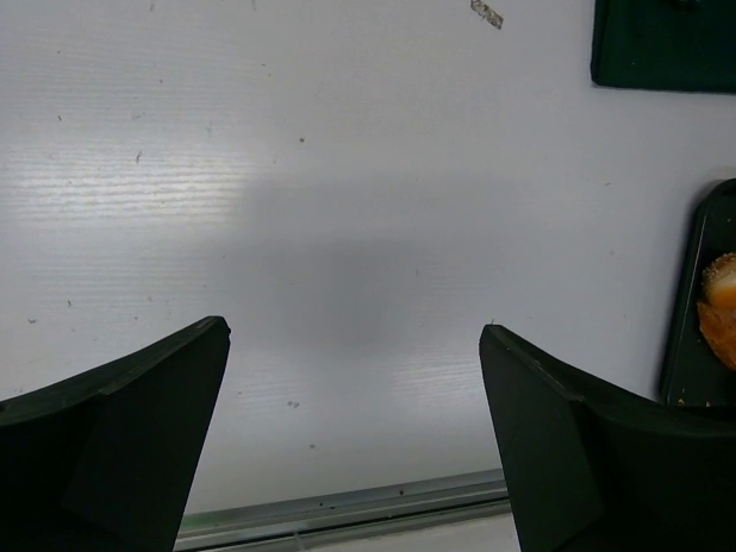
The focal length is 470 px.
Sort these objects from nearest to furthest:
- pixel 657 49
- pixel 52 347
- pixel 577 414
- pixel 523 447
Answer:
pixel 577 414 → pixel 523 447 → pixel 52 347 → pixel 657 49

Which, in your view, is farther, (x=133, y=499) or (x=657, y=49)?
(x=657, y=49)

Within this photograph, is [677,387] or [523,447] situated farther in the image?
[677,387]

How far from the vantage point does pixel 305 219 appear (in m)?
0.347

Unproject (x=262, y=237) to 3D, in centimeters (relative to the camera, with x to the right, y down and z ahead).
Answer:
(-7.7, -2.8, 34.1)

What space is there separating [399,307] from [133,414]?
0.961ft

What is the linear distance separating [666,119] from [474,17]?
0.652ft

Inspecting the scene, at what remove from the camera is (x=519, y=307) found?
1.315 ft

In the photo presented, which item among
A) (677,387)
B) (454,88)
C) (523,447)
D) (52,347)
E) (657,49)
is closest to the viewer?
(523,447)

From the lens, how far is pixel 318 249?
0.352 meters

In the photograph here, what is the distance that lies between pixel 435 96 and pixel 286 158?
12.3 cm

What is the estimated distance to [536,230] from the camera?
394mm

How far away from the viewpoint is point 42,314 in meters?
0.315

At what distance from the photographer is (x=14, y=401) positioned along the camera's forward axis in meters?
0.078

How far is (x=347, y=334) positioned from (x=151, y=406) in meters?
0.272

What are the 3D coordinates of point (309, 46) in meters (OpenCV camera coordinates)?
(-0.042, -0.162, 0.329)

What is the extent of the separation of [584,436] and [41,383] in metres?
0.360

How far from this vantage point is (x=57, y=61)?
29.4 centimetres

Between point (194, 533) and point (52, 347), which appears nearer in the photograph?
point (52, 347)

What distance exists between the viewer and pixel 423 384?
39.1cm

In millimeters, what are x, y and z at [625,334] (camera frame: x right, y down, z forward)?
(241, 55, 433)

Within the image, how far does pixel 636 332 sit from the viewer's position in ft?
1.430

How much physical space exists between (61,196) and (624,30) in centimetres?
43.9
